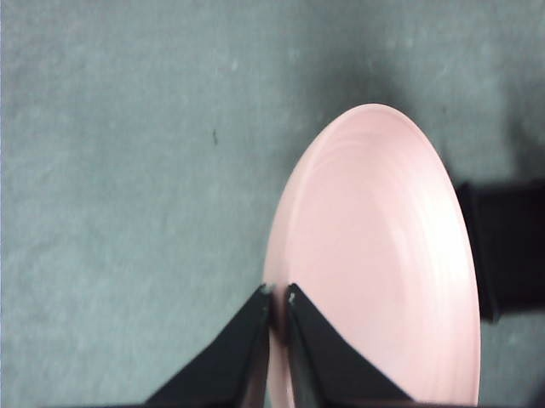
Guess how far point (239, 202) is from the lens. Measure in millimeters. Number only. 396
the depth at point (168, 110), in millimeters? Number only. 426
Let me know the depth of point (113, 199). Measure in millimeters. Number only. 416
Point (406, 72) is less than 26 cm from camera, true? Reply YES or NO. NO.
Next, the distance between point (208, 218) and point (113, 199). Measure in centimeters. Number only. 11
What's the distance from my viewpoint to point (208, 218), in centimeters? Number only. 40
